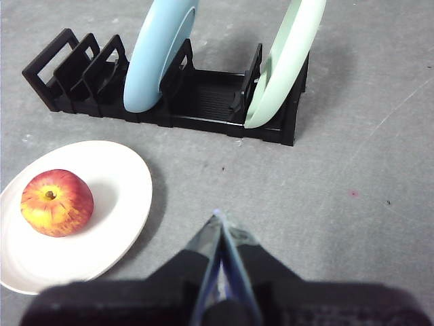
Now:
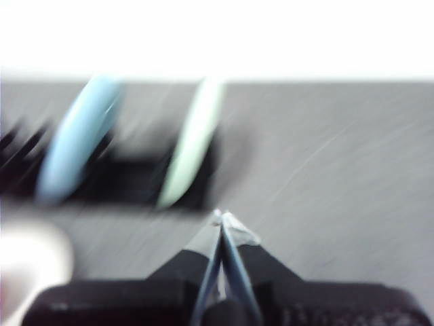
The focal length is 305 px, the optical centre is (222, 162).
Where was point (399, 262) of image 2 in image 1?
out of view
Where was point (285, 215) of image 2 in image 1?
[385, 155]
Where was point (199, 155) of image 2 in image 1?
[294, 77]
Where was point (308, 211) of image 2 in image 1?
[415, 152]
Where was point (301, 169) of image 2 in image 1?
[411, 100]
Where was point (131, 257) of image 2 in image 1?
[209, 183]
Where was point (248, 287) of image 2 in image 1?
on the gripper
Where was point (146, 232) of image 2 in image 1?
[225, 159]
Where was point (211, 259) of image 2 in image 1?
on the gripper
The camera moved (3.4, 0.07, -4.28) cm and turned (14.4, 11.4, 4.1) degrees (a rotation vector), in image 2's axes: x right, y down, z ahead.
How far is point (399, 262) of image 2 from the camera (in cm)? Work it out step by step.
Same point in image 1: out of view, so can't triangulate
Estimated depth: about 38.5 cm
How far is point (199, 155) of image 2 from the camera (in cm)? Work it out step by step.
Same point in image 1: (294, 77)
Lens distortion: small
Corrected for the turn = (294, 77) rotated by (-14.4, -11.4, -4.1) degrees = (227, 155)
Disparity in x = 227 - 199 = 28 px
Pixels from centre = 227 - 222 = 5 px
Depth = (focal length * move right - pixels from centre * move ahead) / disparity = (305 * 3.4 - 5 * (-4.28)) / 28 = (1037 - (-21.4)) / 28 = 1058.4 / 28 = 37.8 cm
